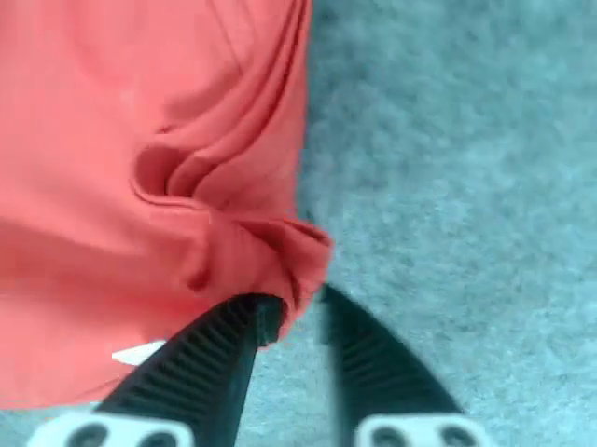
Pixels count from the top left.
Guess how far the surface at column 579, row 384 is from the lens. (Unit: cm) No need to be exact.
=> 20cm
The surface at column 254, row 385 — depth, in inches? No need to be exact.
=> 8in
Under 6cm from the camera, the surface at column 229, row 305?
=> nope
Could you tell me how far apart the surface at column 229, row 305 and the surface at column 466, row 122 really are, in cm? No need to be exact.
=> 9cm
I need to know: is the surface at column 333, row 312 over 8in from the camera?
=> nope
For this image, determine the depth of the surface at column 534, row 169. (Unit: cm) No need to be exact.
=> 14cm
